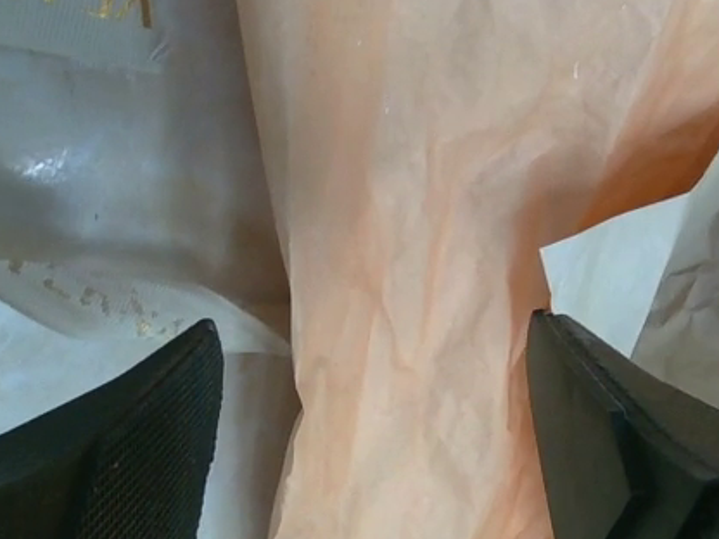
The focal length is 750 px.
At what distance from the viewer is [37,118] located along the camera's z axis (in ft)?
0.481

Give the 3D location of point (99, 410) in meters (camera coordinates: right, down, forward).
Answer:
(-0.034, 0.018, 0.098)

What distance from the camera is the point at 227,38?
0.551ft

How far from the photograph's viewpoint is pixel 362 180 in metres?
0.172

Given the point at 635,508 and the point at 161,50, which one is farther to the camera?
the point at 161,50

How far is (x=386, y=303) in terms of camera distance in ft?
0.621

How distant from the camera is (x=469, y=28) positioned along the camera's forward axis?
164 mm

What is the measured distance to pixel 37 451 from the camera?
0.274 feet

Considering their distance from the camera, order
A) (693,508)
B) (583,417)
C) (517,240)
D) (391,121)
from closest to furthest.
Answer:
1. (693,508)
2. (583,417)
3. (391,121)
4. (517,240)

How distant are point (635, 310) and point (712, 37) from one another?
0.238 ft

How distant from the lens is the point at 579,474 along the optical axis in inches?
4.43

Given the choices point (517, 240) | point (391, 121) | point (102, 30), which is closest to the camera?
point (102, 30)

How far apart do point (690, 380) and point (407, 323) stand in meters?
0.117

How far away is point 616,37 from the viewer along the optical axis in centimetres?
17.3

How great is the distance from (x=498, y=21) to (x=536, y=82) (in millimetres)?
18

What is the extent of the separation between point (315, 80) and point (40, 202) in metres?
0.062

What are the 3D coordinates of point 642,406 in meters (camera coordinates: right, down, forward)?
(0.037, 0.018, 0.096)

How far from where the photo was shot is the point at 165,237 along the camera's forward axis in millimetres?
179

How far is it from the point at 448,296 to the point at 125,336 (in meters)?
0.081

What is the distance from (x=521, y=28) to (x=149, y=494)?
0.125 m

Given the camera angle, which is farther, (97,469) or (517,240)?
(517,240)

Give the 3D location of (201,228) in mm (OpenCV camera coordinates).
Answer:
(-39, -10, 186)
